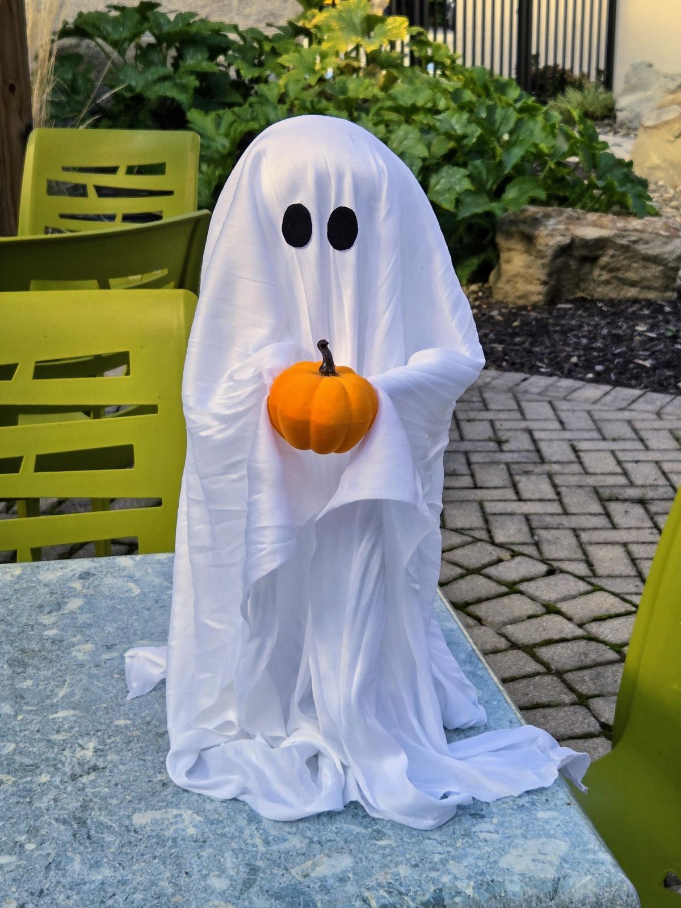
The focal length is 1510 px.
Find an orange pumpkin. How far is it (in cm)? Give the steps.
Position in the image: (322, 405)
Opposite edges: (270, 396), (375, 415)
Size in the image = √((375 - 270)² + (415 - 396)²) = 107 px
Actual size ≈ 9.8 cm
Depth = focal length · actual size / size in the image = 1510 · 9.8 / 107 = 138.3 cm
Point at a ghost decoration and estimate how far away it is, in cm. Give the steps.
Position in the image: (311, 525)
Opposite edges: (311, 116), (333, 808)
Size in the image = √((333 - 311)² + (808 - 116)²) = 692 px
Actual size ≈ 68.2 cm
Depth = focal length · actual size / size in the image = 1510 · 68.2 / 692 = 148.8 cm
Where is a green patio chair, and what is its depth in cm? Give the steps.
Position in the image: (106, 178)
Opposite edges: (21, 189), (197, 167)
Size in the image = √((197 - 21)² + (189 - 167)²) = 177 px
Actual size ≈ 42.4 cm
Depth = focal length · actual size / size in the image = 1510 · 42.4 / 177 = 361.7 cm
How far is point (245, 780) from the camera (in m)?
1.47
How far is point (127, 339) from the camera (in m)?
2.06
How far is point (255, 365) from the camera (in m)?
1.47
